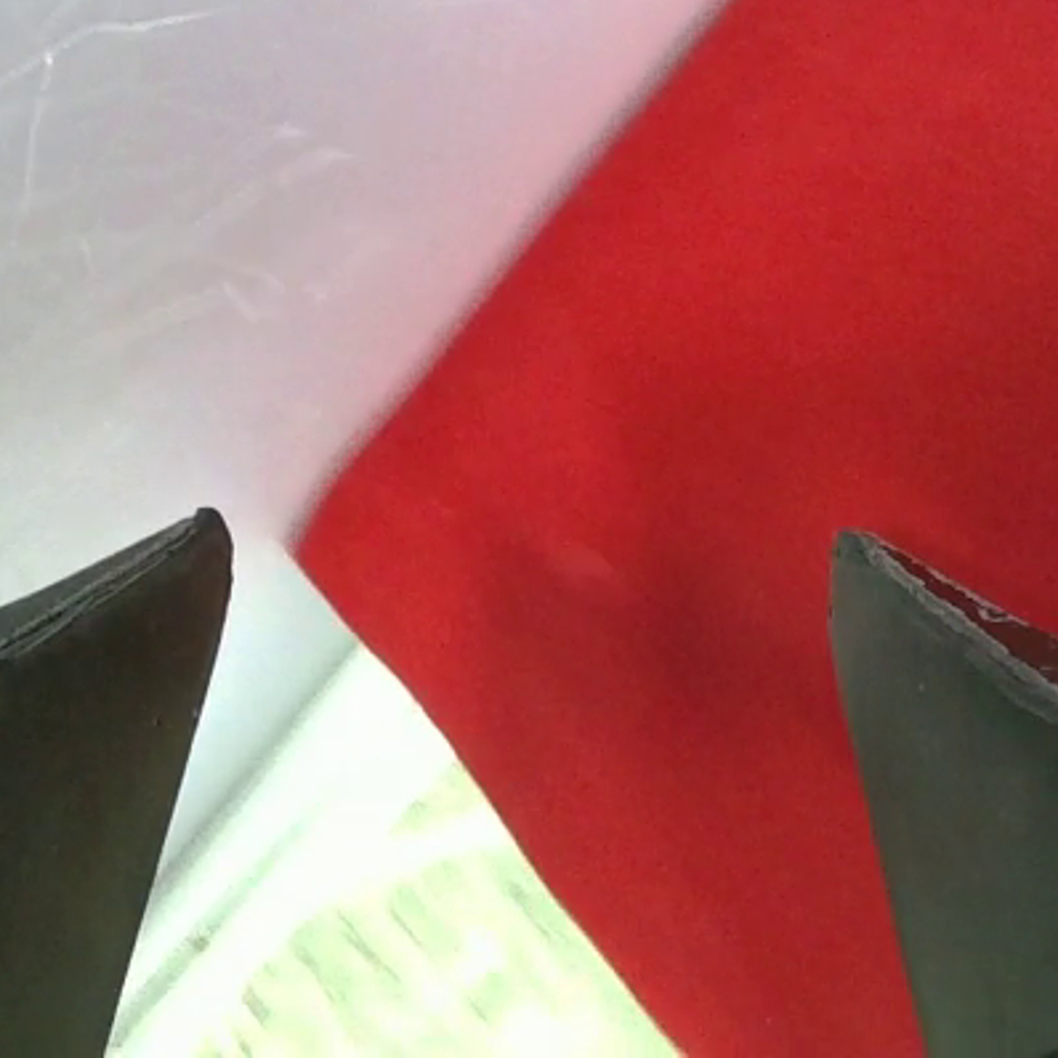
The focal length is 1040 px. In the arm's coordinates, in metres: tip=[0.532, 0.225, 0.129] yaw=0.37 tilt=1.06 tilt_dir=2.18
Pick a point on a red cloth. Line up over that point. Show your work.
Red cloth: pixel (987, 259)
Spot straight below the gripper: (664, 555)
Error right in the image ≈ 0.062 m
Error up in the image ≈ 0.053 m
Image right, in the arm's axes = (cos(yaw), sin(yaw)) = (cos(0.37), sin(0.37)) = (0.932, 0.362)
Image up, in the arm's axes = (-sin(yaw), cos(yaw)) = (-0.362, 0.932)
Move = error right · image right + error up · image up = 0.062 · (0.932, 0.362) + 0.053 · (-0.362, 0.932) = (0.039, 0.072) m
New position = tip + move = (0.532, 0.225) + (0.039, 0.072) = (0.571, 0.297) m
Distance to move = √(0.039² + 0.072²) = 0.082 m
Already lined up (within 0.02 m)? 0.082 ≥ 0.02, so no
